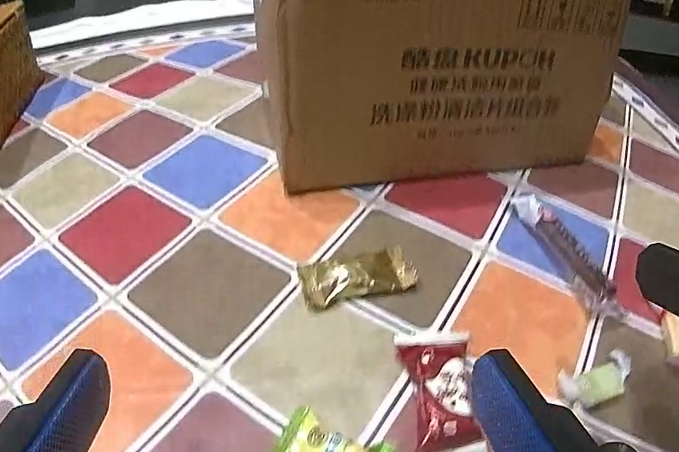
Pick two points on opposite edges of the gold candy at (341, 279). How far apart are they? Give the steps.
Actual size: about 5.8 cm
Edge pixels: (302, 289), (410, 264)
Size in pixels = sqrt((410 - 302)^2 + (289 - 264)^2) = 111 px
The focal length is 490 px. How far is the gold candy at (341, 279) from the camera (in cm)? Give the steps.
Distance = focal length * actual size / size in pixels = 490 * 5.8 / 111 = 25.6 cm
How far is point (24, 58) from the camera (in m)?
0.432
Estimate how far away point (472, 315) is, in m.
0.235
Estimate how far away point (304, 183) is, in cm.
30.3
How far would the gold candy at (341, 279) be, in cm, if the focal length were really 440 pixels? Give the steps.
Distance = focal length * actual size / size in pixels = 440 * 5.8 / 111 = 23.0 cm
